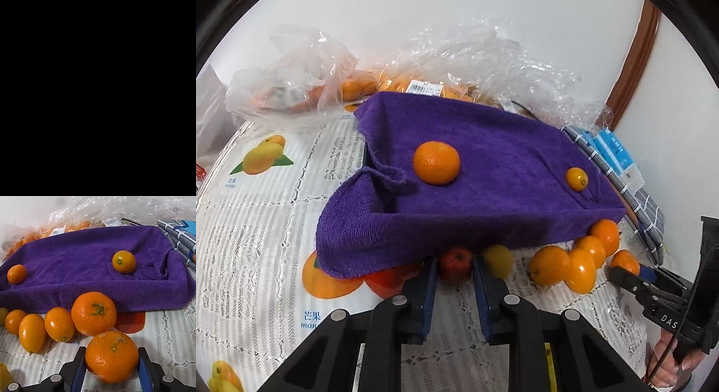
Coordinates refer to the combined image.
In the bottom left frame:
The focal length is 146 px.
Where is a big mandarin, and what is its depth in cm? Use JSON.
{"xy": [111, 360], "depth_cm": 9.6}
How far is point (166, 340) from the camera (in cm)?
13.3
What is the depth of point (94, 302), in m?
0.124
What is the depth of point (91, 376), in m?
0.119
